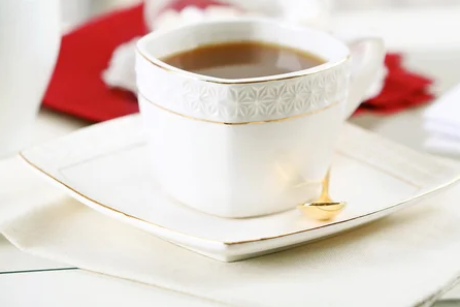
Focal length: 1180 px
Query: Compared with the square white saucer, is the red fabric napkin at <115, 103> closer to the camera?
Result: no
Query: Need depth of the gold spoon from the camera. In centimeters, please. No need to be exact.
Result: Depth: 45 centimeters.
Query: Which has the lower depth value, the white teacup or the spot at <453, 49>?
Result: The white teacup is closer to the camera.
Query: The square white saucer at <155, 212> and the red fabric napkin at <115, 103>: distance (centimeters)? No need to be exact.
Result: About 13 centimeters, straight-line.
Query: Now find how far the gold spoon at <322, 204> is from the white teacup at <248, 118>. In centimeters, please. No need to be exact.
Result: 5 centimeters
